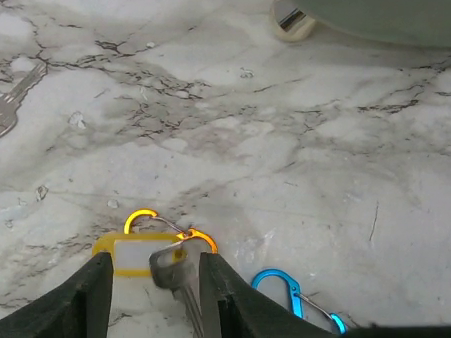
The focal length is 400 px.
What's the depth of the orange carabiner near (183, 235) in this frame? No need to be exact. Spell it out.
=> two hundred five millimetres
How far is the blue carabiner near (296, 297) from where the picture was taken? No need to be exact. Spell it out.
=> one hundred ninety-five millimetres
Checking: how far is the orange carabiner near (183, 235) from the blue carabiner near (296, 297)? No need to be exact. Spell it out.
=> sixty-four millimetres
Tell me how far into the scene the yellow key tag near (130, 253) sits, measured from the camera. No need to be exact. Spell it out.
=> two hundred five millimetres
